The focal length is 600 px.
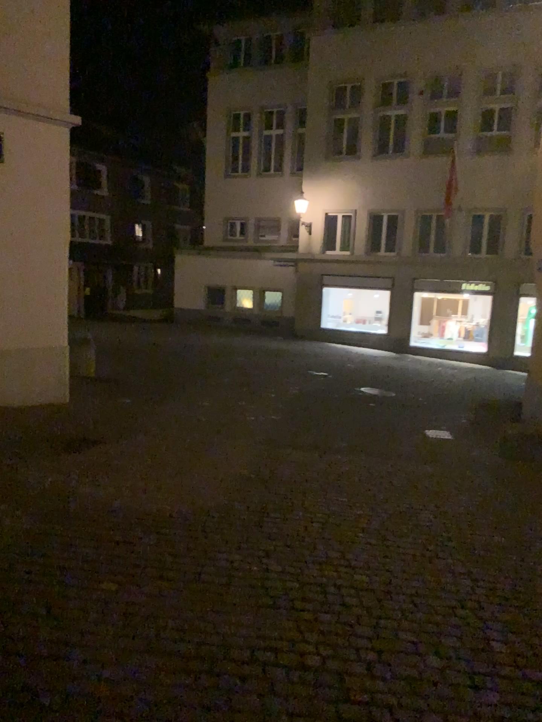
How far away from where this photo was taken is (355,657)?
8.78ft

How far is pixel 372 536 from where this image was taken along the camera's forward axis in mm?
4191

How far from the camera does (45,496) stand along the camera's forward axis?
4.38 meters

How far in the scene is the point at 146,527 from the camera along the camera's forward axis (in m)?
3.98

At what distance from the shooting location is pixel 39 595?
9.86 feet

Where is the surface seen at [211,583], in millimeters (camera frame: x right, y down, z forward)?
(-316, 1254, 3264)

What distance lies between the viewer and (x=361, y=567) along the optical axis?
366 cm

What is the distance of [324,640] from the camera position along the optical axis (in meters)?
2.80

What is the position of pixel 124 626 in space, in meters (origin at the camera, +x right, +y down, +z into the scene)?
(-0.67, 1.26, 2.77)

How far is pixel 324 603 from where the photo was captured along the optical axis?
10.3 feet

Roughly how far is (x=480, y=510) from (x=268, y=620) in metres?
2.60

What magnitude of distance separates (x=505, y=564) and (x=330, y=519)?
1231 millimetres

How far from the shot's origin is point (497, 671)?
8.79 ft

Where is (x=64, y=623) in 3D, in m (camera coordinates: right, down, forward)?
(-0.94, 1.24, 2.76)
